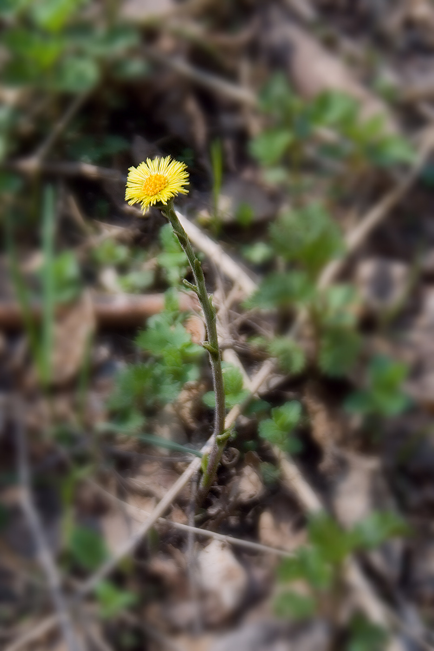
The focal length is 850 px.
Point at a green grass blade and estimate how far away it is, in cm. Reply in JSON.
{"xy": [47, 279], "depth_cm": 39.1}
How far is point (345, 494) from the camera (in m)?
0.39
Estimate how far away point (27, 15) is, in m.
0.48
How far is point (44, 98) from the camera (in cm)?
43.7
